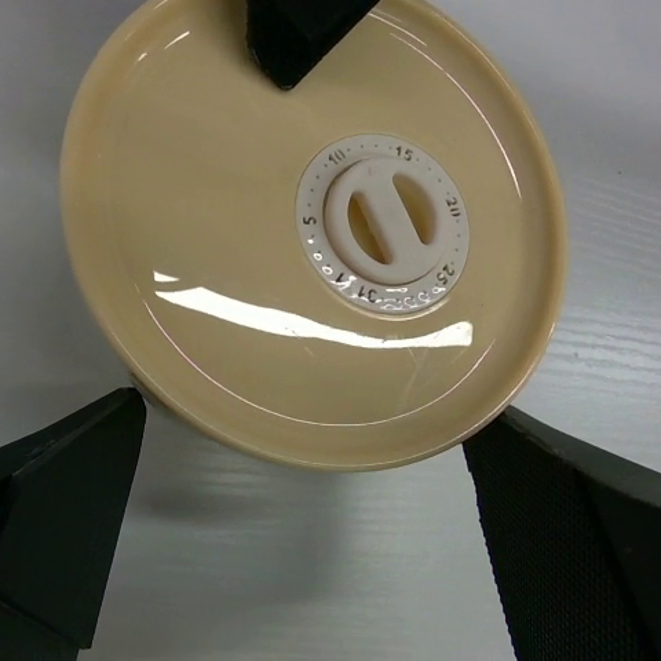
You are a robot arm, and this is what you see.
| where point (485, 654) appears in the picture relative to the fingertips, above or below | below |
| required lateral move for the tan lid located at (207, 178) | left |
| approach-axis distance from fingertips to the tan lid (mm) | 17 |
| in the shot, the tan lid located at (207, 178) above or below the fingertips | above |
